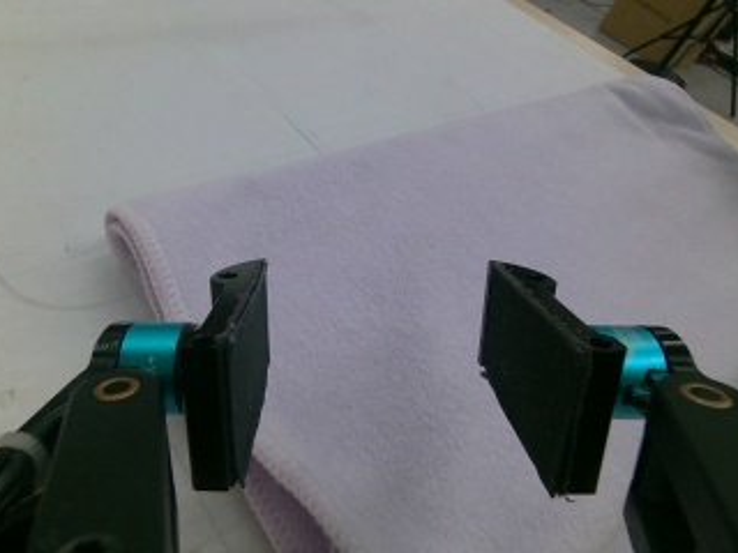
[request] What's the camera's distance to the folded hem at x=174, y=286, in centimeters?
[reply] From the lens, the folded hem at x=174, y=286 is about 15.1 cm away.
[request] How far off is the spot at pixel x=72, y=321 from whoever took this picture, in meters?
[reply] The estimated depth of the spot at pixel x=72, y=321 from the camera is 0.149 m.
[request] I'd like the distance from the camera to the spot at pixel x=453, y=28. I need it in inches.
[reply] The spot at pixel x=453, y=28 sits 15.8 in from the camera.
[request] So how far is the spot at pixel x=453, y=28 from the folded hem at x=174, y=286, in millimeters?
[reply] As the crow flies, the spot at pixel x=453, y=28 to the folded hem at x=174, y=286 is 345 mm.
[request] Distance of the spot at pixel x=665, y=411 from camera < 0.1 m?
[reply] Yes
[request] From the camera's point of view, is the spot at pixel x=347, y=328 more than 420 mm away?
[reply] No
